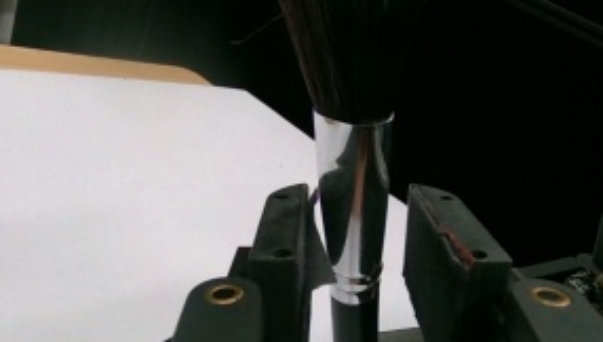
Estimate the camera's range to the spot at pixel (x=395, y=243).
From the lens, the spot at pixel (x=395, y=243) is about 16.9 in away.
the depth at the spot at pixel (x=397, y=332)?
The camera is separated from the spot at pixel (x=397, y=332) by 5.7 in.
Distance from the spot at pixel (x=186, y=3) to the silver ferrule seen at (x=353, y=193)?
Between the silver ferrule seen at (x=353, y=193) and the spot at pixel (x=186, y=3), the distance is 58.0 in.
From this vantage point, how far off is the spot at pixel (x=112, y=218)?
The distance between the lens and the spot at pixel (x=112, y=218) is 10.9 in.
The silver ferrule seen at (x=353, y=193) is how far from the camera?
Relative to the camera, the silver ferrule seen at (x=353, y=193) sits at a depth of 3.5 in.
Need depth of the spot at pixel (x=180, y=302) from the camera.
From where the picture was taken, the spot at pixel (x=180, y=302) is about 9.6 in away.
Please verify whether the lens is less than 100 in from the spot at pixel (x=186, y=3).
yes
